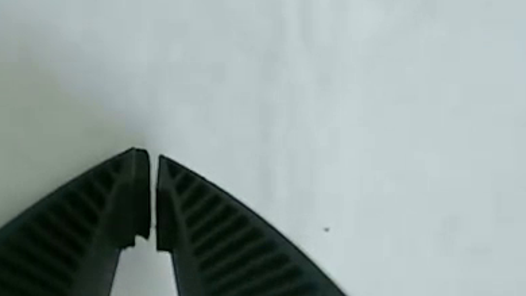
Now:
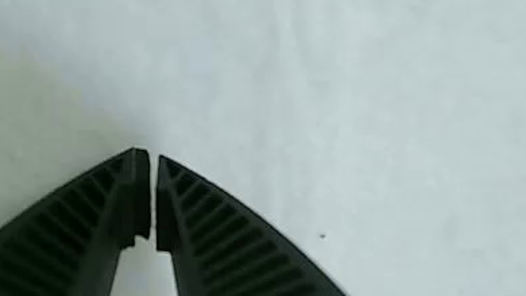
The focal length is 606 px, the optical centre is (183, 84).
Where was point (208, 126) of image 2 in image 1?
[212, 120]
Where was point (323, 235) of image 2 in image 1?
[326, 230]
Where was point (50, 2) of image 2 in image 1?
out of view
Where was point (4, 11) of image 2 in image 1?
[7, 3]
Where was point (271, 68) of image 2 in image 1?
[276, 61]
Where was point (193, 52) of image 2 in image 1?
[197, 45]
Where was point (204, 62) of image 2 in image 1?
[208, 56]
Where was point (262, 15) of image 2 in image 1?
[266, 8]
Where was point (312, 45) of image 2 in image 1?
[316, 38]
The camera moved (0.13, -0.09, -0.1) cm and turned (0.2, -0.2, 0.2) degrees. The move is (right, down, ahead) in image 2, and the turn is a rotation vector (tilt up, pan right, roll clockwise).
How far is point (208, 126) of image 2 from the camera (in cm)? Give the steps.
In image 1: (212, 120)
Lens distortion: small
With the camera's turn undone = (212, 120) rotated by (-0.2, 0.2, -0.2) degrees = (214, 122)
Shift in x = 214 - 208 = 6 px, too small to triangulate
Estimated depth: about 12.8 cm
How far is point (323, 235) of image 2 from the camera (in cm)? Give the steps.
In image 1: (326, 230)
Lens distortion: small
With the camera's turn undone = (326, 230) rotated by (-0.2, 0.2, -0.2) degrees = (329, 232)
Shift in x = 329 - 323 = 6 px, too small to triangulate
Estimated depth: about 13.2 cm
